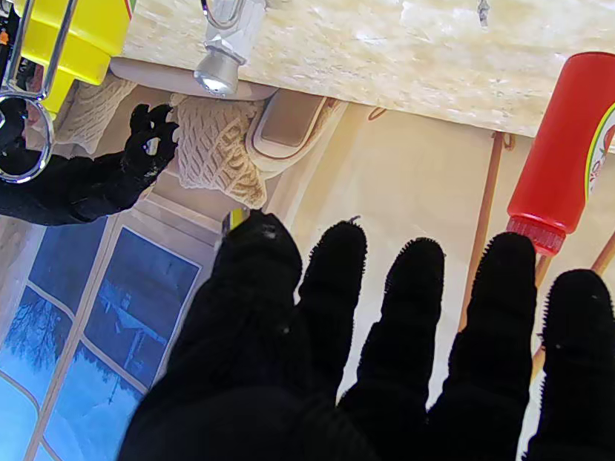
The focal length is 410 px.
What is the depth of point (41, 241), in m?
0.78
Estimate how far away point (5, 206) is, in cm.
28.7
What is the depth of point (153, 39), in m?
0.60
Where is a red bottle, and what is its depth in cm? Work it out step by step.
Pixel: (571, 145)
Endpoints: (535, 138), (602, 164)
Apparent size = sqrt((602 - 535)**2 + (164 - 138)**2) = 72 px
Real size ~ 4.6 cm
Depth = focal length * real size / apparent size = 410 * 4.6 / 72 = 26.2 cm
